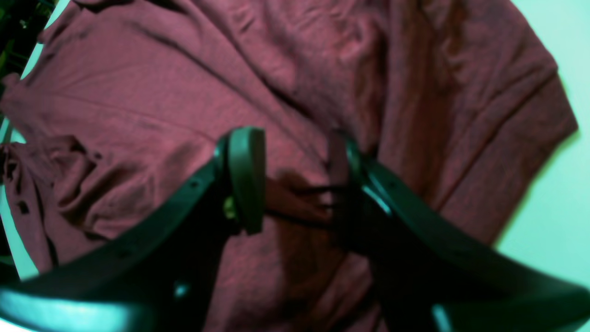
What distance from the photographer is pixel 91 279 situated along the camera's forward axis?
0.151ft

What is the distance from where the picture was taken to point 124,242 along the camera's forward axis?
0.06 meters
